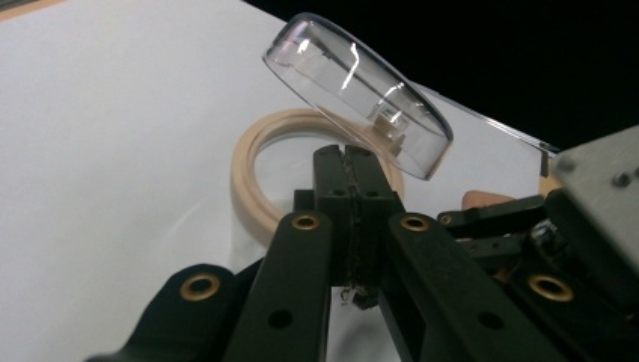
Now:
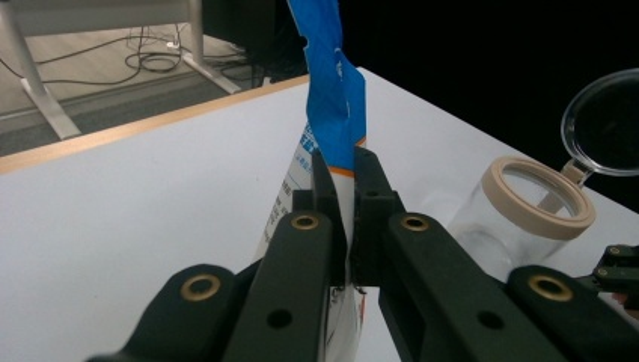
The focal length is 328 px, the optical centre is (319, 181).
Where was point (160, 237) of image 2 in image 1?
out of view
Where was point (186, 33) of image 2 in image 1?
out of view
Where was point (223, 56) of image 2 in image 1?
out of view
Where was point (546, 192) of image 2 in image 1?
hidden
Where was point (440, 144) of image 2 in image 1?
[268, 75]
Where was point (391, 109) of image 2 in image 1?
[201, 30]
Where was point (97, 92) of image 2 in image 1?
out of view
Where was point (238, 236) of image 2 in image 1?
out of view
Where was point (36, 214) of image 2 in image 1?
out of view
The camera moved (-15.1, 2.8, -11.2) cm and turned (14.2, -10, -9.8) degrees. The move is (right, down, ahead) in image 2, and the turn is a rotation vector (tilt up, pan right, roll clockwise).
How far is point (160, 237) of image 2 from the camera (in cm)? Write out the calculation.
Same point in image 1: out of view, so can't triangulate
Depth ≈ 26.1 cm
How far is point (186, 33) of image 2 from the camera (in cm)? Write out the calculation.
Same point in image 1: out of view, so can't triangulate
Depth ≈ 210.0 cm
